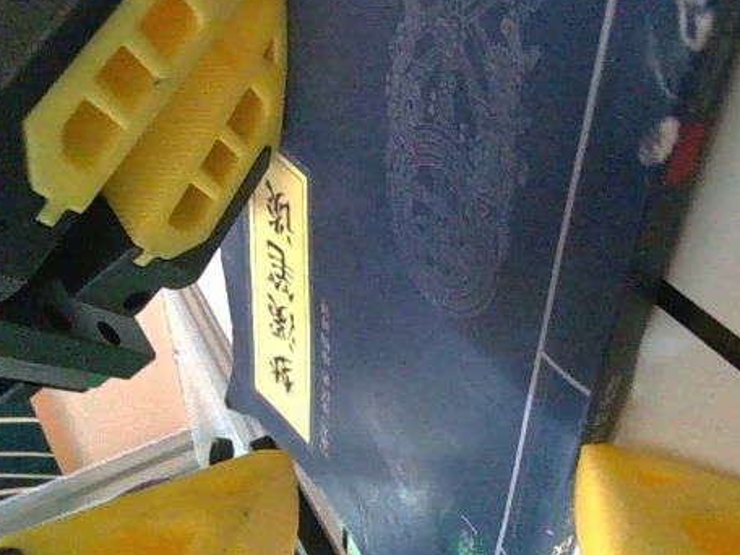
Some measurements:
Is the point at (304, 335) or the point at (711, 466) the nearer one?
the point at (711, 466)
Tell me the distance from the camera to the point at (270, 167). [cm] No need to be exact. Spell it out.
sixteen centimetres
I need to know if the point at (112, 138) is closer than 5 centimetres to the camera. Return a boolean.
false
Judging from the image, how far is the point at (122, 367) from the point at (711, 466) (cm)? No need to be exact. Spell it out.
twelve centimetres
